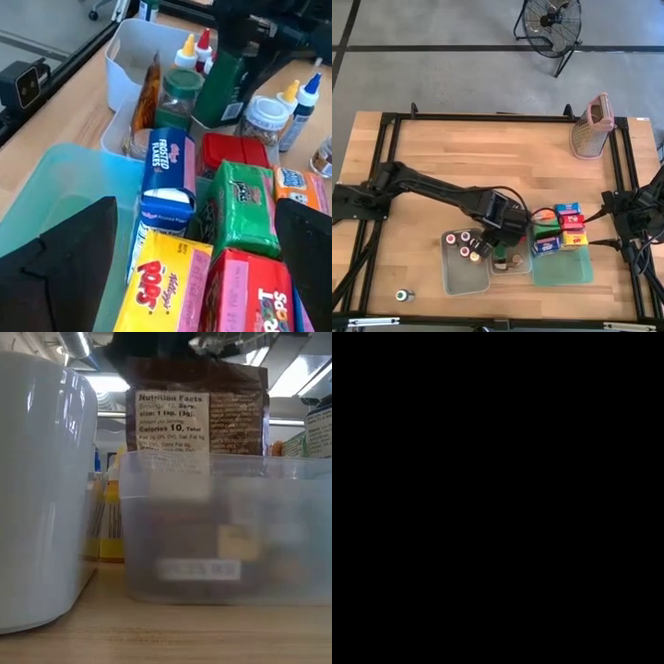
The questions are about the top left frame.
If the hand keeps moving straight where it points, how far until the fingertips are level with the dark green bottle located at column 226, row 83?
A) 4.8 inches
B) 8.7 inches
B
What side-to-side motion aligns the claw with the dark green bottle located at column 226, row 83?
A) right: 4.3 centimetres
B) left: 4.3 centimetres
A
